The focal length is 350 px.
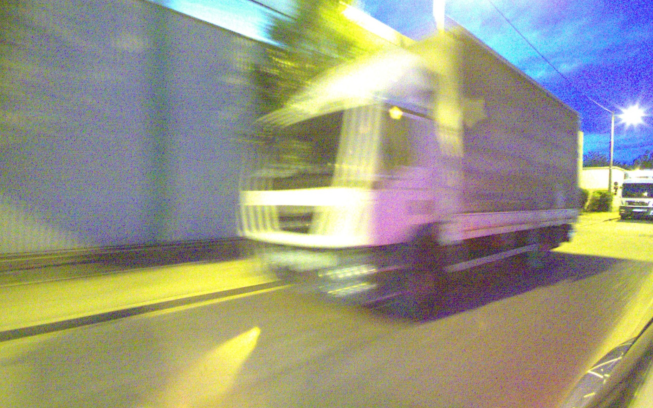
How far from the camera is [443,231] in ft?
15.6

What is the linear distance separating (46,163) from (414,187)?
24.6 ft

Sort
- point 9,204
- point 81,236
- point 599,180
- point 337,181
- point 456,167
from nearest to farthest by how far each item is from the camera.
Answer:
point 337,181, point 456,167, point 9,204, point 81,236, point 599,180

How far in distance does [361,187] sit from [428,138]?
148 cm

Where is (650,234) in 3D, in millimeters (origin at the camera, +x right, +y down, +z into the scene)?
(14333, 1305, 15780)

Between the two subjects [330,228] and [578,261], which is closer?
[330,228]

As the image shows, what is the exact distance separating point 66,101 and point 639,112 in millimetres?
44925

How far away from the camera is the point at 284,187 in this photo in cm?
466

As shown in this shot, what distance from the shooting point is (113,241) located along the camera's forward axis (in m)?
7.99

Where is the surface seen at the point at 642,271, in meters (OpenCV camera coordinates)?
(6.80, 1.39, 7.68)

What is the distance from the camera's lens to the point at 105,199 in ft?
25.8

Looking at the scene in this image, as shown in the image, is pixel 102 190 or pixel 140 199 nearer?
pixel 102 190

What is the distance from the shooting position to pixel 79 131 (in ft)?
24.5

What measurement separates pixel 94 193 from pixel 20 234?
4.87 ft

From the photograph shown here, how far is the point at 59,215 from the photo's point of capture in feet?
23.9

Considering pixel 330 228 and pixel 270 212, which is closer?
pixel 330 228

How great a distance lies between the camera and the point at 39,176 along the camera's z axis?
277 inches

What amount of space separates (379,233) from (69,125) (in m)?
7.26

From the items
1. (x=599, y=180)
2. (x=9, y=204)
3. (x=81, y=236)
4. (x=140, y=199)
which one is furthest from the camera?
(x=599, y=180)

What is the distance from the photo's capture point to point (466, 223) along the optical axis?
5.01 m

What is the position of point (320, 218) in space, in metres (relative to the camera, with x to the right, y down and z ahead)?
(-0.07, 0.16, 4.14)

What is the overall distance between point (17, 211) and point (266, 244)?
18.5 feet

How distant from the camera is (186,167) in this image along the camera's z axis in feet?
29.8
